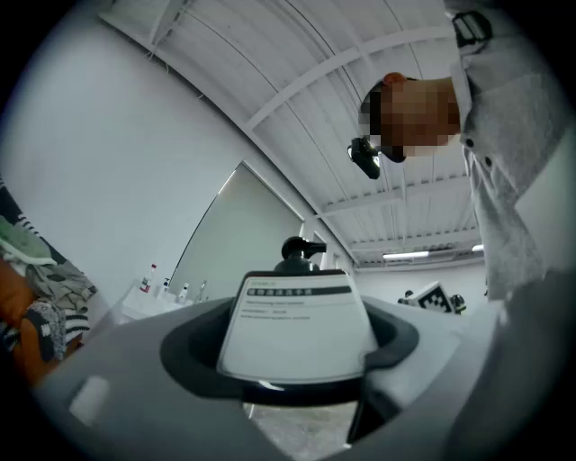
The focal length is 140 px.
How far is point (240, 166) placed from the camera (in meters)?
1.69

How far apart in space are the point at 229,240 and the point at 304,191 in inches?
55.16

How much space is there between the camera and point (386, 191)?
1904 mm

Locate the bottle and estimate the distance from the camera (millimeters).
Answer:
(297, 326), 72 millimeters

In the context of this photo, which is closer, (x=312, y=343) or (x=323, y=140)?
(x=312, y=343)

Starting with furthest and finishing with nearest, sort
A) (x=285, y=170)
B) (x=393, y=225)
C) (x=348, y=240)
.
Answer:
(x=348, y=240)
(x=393, y=225)
(x=285, y=170)

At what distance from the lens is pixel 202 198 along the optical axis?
1144 mm

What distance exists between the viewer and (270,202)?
2047mm

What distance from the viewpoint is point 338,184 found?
2105 millimetres

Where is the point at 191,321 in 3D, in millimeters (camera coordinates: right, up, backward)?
(-59, -55, -62)

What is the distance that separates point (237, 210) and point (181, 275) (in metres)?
0.94

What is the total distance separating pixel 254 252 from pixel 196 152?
132.3cm

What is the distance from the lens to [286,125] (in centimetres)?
148.1

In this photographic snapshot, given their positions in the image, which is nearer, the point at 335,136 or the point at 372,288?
the point at 335,136

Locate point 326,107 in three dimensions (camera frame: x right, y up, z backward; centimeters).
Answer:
(40.4, 138.3, -119.1)

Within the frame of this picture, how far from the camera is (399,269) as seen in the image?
11.167 feet

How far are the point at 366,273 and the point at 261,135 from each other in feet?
15.50

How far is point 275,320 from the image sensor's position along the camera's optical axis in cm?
7.6
